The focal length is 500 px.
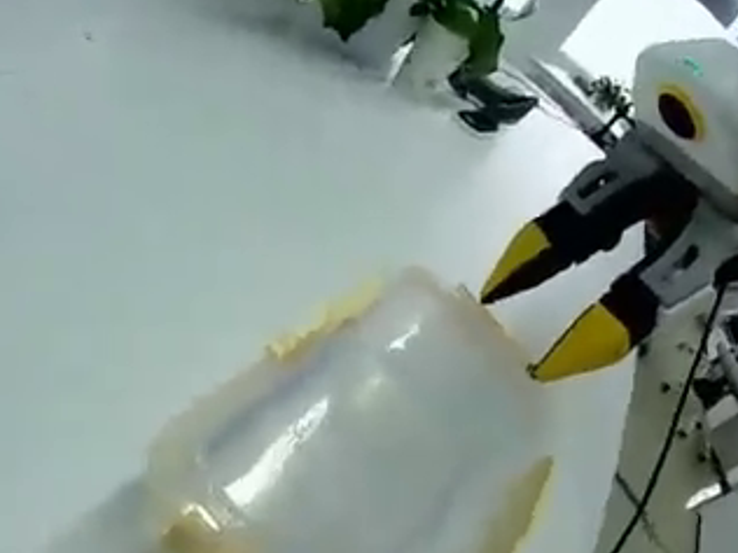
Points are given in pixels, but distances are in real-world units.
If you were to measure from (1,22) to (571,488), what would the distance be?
0.627 m

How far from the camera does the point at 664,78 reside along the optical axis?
0.589 ft

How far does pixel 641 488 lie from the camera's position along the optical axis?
1.862 m

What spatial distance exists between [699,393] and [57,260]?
11.889 ft

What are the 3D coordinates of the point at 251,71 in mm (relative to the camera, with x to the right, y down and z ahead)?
(-109, -209, 457)

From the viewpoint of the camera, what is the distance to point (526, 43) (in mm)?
4998

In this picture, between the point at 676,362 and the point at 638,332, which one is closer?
the point at 638,332

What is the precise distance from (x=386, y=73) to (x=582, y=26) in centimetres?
542.2

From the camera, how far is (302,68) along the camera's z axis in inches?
20.60

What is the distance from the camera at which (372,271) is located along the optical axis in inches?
13.25

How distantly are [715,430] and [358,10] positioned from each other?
11.265 feet

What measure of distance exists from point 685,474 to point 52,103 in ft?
10.204

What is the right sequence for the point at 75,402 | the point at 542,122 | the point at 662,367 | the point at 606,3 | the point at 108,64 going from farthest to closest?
the point at 606,3 → the point at 662,367 → the point at 542,122 → the point at 108,64 → the point at 75,402

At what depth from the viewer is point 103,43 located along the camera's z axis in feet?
1.207

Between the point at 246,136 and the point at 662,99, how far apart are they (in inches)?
11.40

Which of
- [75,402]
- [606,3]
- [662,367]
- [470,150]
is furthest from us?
[606,3]

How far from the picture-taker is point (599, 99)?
3.838 m

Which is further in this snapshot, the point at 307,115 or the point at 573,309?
the point at 573,309

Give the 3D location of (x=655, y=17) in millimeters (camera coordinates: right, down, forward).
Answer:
(3189, -2990, 4235)

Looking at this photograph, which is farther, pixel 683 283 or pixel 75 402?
pixel 683 283

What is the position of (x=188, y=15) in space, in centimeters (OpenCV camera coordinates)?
(-19.2, -31.4, 49.3)

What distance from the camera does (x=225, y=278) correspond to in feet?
0.859

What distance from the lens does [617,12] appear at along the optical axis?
4494 millimetres
